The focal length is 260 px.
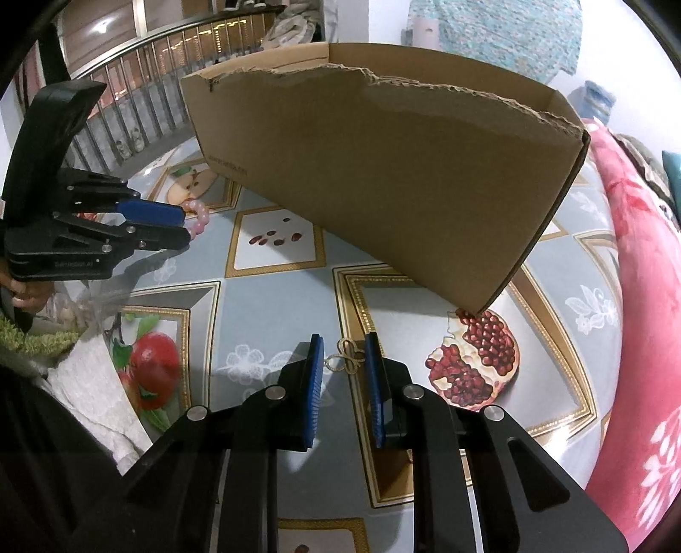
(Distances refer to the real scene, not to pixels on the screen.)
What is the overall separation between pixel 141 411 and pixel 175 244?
108 mm

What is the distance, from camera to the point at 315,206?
15.1 centimetres

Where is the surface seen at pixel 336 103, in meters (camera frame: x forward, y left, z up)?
(0.086, 0.005, 0.071)

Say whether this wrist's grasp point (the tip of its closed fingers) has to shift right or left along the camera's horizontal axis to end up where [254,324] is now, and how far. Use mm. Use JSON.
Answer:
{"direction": "left", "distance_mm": 47}

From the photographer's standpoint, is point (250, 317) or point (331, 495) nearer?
point (331, 495)

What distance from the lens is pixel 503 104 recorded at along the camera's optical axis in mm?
49

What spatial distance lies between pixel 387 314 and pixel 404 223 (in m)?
0.04

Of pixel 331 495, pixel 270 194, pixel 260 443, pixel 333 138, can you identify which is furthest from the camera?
pixel 270 194

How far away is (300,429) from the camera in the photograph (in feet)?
0.22

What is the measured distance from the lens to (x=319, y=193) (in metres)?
0.14

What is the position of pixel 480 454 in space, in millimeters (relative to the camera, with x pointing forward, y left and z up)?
(58, -39, -50)

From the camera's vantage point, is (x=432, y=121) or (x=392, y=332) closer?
(x=432, y=121)

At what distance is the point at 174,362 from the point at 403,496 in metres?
0.12

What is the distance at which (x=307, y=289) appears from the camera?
0.444 feet

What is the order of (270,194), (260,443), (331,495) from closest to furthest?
(260,443)
(331,495)
(270,194)

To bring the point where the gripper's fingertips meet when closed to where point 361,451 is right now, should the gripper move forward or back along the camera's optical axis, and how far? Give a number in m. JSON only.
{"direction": "back", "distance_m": 0.041}

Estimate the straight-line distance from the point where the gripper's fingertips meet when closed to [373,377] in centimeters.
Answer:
4.2

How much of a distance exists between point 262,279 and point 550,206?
0.450 ft

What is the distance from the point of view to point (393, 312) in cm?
12.6

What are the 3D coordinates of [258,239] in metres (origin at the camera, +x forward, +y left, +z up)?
(0.160, 0.058, 0.028)

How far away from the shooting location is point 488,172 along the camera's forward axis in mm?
69

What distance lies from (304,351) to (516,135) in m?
0.12

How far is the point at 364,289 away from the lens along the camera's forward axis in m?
0.14

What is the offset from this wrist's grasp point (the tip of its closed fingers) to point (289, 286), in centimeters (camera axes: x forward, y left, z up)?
(0.8, 3.2, 3.5)

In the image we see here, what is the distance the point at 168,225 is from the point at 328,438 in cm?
15.5

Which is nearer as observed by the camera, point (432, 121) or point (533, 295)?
point (432, 121)

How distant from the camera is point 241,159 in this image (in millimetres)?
165
